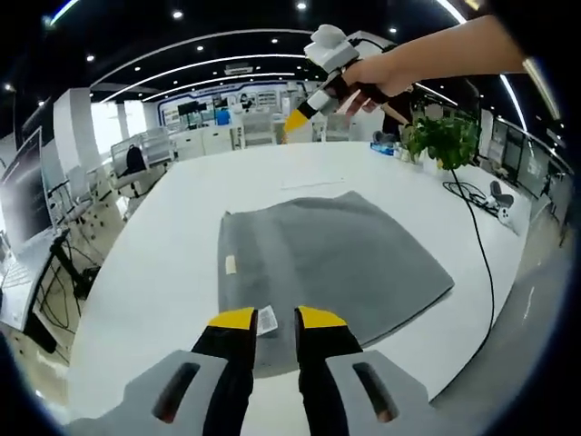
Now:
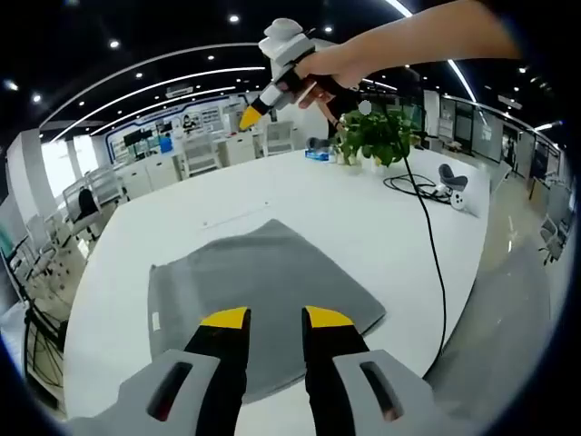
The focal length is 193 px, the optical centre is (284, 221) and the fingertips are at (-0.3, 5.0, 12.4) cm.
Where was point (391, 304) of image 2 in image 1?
[457, 278]
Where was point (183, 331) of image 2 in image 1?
[263, 277]
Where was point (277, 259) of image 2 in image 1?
[360, 225]
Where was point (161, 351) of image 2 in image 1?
[232, 296]
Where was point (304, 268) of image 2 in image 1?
[386, 236]
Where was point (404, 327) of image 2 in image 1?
[465, 302]
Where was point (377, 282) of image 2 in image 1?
[446, 259]
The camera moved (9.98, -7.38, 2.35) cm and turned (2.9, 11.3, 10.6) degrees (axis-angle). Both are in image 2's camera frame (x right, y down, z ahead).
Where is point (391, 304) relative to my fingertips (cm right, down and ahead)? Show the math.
Same point in image 1: (457, 278)
Lens distortion: too large to triangulate
Depth ≈ 26.6 cm
Right of the camera ≈ 17.8 cm
Down from the camera ≈ 13.8 cm
Offset = (right, down, depth) − fingertips = (17.8, 13.8, 26.6) − (-0.3, 5.0, 12.4) = (18.1, 8.8, 14.2) cm
Between the fingers? no
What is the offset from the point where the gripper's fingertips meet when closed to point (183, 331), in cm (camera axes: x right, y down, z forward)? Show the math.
Same point in image 1: (263, 277)
Lens distortion: too large to triangulate
Depth ≈ 24.9 cm
Right of the camera ≈ -16.7 cm
Down from the camera ≈ 18.0 cm
Offset = (right, down, depth) − fingertips = (-16.7, 18.0, 24.9) − (-0.3, 5.0, 12.4) = (-16.4, 13.0, 12.5) cm
Between the fingers? no
